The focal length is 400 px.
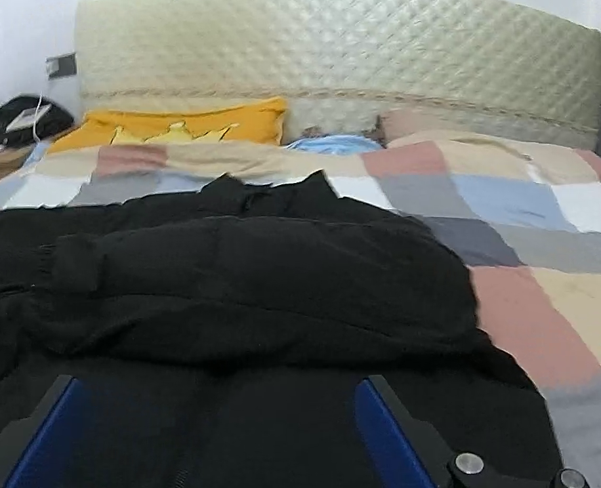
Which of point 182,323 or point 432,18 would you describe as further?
point 432,18

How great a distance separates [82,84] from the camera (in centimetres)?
114.3

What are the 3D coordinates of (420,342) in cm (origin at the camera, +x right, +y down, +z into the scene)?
(10.3, 7.9, 32.3)

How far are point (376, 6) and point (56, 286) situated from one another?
109.0 centimetres

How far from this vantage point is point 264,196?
0.613 meters

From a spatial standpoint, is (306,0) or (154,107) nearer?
(306,0)

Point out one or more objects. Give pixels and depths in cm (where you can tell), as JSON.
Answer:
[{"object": "checked quilt", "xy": [571, 299]}, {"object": "padded headboard", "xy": [342, 56], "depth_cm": 107.6}, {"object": "yellow pillow", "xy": [184, 128], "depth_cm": 96.2}, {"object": "large black puffer jacket", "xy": [237, 299], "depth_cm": 32.5}]

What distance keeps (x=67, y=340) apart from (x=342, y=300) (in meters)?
0.245

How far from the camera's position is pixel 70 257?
337mm

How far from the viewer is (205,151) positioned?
859 millimetres

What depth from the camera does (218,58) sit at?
1.093 m

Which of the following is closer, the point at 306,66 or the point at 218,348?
the point at 218,348

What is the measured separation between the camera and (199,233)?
1.238ft

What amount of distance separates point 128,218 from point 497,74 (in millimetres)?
1087

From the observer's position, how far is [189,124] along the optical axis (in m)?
0.999

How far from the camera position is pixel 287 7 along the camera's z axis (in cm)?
102.6

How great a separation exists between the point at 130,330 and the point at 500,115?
1.179 m

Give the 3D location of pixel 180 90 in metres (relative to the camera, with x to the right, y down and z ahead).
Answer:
(-0.349, -0.477, 1.140)
